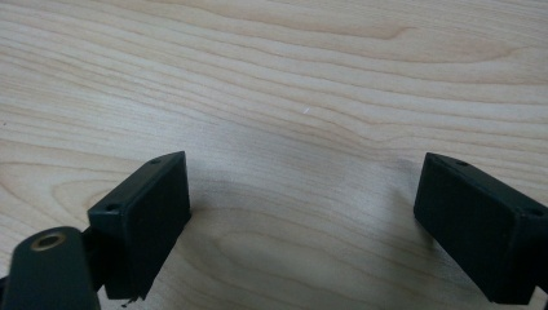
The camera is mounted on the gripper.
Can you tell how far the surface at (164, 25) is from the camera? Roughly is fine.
~0.15 meters

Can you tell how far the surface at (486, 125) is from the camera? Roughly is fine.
~0.12 meters

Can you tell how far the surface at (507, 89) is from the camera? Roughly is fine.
~0.13 meters

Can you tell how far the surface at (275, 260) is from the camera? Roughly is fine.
~0.09 meters

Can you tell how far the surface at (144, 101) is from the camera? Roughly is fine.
~0.12 meters

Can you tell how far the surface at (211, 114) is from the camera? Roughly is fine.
~0.12 meters

